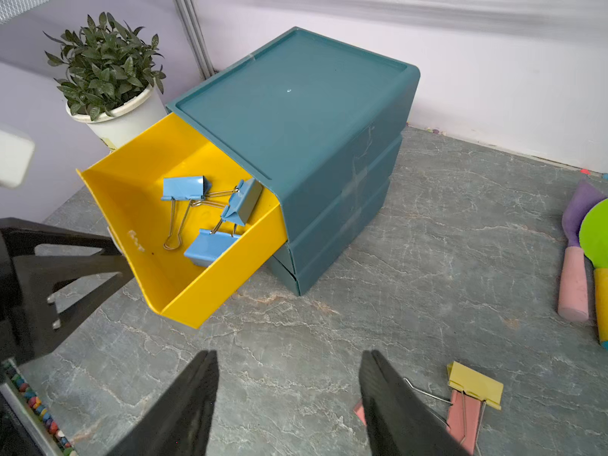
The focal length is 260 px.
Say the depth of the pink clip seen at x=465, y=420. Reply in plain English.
Looks like 295 millimeters.

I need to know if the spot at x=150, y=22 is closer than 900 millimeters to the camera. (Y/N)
Y

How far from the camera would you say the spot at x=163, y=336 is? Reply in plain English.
Around 361 millimeters.

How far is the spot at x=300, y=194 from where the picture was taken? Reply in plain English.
Approximately 212 millimeters.

